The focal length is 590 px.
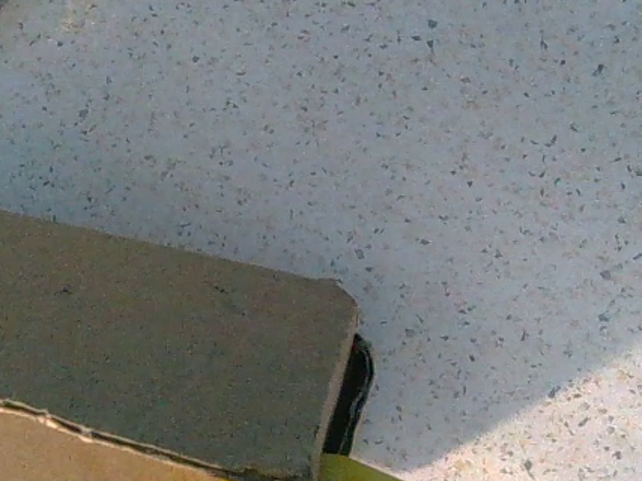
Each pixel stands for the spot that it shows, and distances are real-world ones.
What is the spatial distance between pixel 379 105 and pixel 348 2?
51 mm

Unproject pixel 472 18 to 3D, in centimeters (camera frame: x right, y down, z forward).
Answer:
(6.5, -9.6, 26.0)

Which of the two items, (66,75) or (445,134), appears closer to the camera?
(445,134)

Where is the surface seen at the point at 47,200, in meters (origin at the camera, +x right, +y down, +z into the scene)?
(-0.136, -0.020, 0.289)

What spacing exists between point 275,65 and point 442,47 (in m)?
0.075

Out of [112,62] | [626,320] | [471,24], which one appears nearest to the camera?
[626,320]

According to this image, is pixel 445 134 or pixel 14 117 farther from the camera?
pixel 14 117

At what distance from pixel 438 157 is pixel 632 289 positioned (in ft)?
0.312

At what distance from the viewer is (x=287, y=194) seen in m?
0.267

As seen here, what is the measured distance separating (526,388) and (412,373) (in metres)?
0.047

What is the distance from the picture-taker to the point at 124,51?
0.289 m

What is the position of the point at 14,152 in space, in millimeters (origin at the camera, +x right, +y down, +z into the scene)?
(-156, -45, 295)

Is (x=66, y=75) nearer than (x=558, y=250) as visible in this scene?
No

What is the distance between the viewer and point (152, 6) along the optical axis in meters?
0.288

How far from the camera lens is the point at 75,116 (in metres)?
0.290

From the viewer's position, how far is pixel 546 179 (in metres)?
0.248

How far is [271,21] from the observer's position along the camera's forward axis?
0.907ft

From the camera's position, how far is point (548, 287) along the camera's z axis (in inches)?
9.60

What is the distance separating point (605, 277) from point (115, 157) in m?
0.226

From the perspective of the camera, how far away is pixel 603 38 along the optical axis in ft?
0.819

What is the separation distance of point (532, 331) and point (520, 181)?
6.3 cm

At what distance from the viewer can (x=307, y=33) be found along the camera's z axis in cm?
27.3

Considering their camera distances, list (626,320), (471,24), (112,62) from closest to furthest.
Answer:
(626,320) → (471,24) → (112,62)
